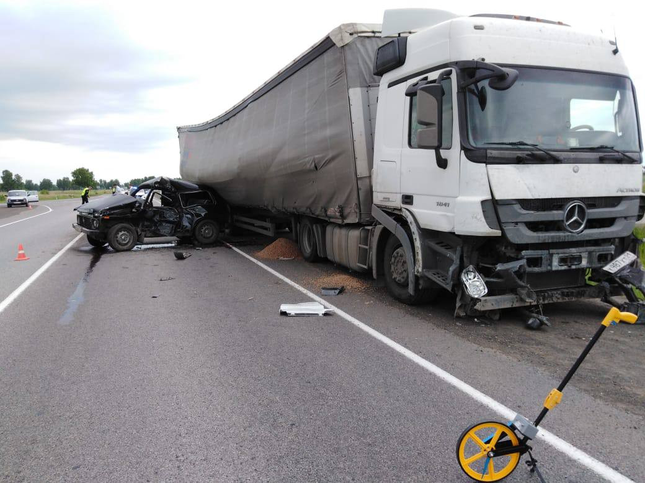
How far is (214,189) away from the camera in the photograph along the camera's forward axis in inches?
644

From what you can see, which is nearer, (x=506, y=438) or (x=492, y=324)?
(x=506, y=438)

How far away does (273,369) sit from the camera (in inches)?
186

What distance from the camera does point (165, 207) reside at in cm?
1432

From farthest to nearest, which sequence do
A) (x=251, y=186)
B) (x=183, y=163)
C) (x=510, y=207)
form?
1. (x=183, y=163)
2. (x=251, y=186)
3. (x=510, y=207)

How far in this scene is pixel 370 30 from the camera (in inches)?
308

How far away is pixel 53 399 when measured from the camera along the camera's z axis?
412cm

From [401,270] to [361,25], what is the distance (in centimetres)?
391

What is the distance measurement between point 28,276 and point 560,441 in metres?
9.84

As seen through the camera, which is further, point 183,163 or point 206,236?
point 183,163

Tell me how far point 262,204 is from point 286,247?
128 centimetres

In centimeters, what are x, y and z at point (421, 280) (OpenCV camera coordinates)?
(126, 50, 636)

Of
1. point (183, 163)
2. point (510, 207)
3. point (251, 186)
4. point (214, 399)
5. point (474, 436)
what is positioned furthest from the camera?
point (183, 163)

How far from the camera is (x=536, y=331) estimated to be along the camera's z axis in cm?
570

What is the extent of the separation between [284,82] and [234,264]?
4107 millimetres

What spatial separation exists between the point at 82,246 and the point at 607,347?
13.9 meters

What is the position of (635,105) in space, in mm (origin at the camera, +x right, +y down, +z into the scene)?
(3757, -1635, 5988)

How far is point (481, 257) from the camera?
5816mm

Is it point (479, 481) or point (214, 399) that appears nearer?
point (479, 481)

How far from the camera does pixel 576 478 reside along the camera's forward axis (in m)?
2.88

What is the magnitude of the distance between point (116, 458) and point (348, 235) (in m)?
5.94

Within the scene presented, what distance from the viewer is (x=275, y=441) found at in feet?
11.1

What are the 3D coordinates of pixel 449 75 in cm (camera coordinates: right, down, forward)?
(143, -187, 560)
